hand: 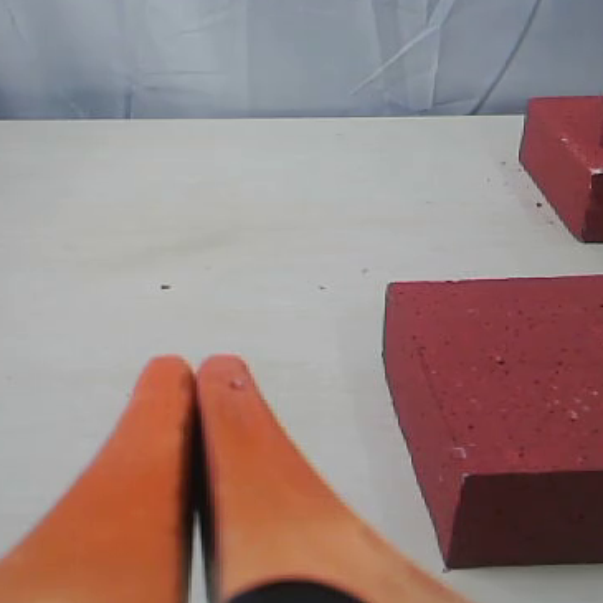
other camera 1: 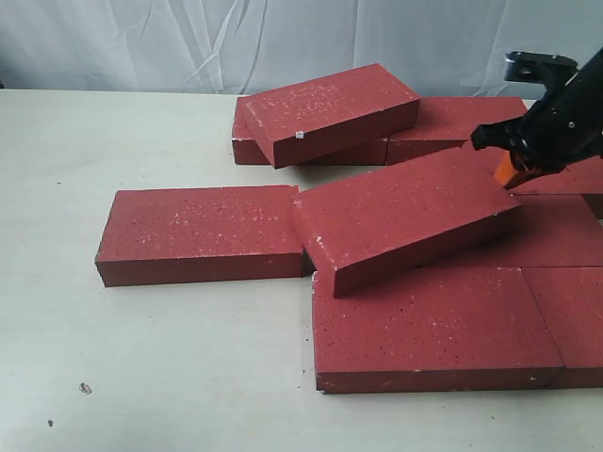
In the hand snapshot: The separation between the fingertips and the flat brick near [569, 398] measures 246 millimeters.
